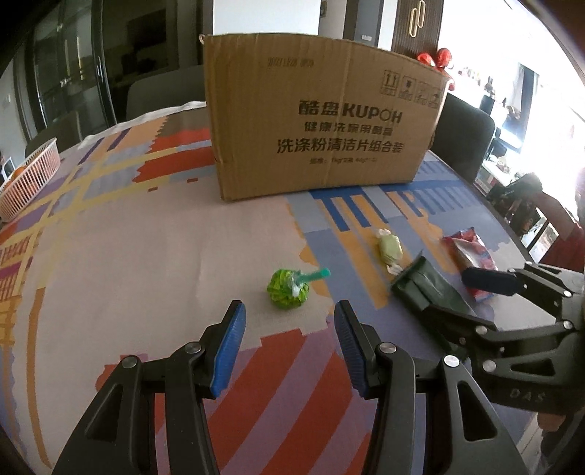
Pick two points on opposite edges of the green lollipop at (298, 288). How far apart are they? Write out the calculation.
True size ≈ 2.3 cm
Edges: (298, 270), (298, 306)
Size in the image = 306 − 270 = 36 px
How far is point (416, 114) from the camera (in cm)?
16.6
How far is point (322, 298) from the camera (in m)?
0.151
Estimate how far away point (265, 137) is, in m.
0.162
